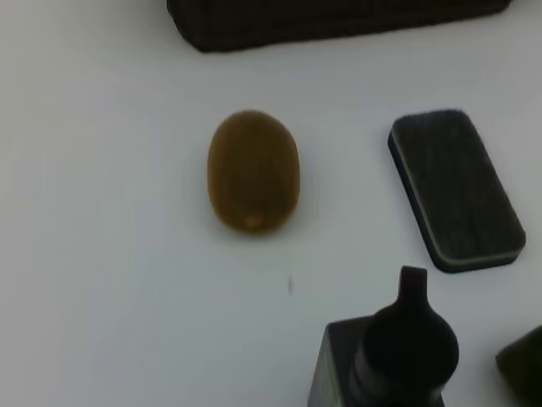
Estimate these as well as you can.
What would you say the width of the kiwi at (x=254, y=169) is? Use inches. 2.1 inches
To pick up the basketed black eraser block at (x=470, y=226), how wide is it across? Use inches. 2.2 inches
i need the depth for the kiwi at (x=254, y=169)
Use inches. 16.1 inches
